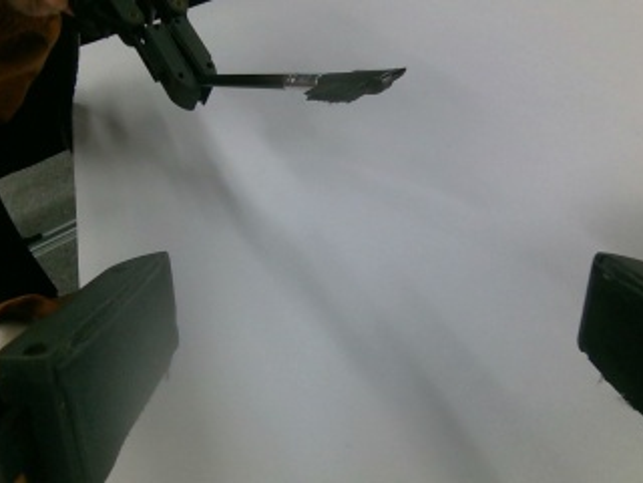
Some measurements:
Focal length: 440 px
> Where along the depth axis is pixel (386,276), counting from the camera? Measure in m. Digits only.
0.21
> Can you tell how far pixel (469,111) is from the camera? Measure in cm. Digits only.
28
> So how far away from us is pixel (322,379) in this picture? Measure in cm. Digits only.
19
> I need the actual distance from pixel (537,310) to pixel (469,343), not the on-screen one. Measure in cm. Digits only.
3
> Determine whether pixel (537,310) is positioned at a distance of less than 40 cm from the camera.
Yep.
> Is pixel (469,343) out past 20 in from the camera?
Nope.
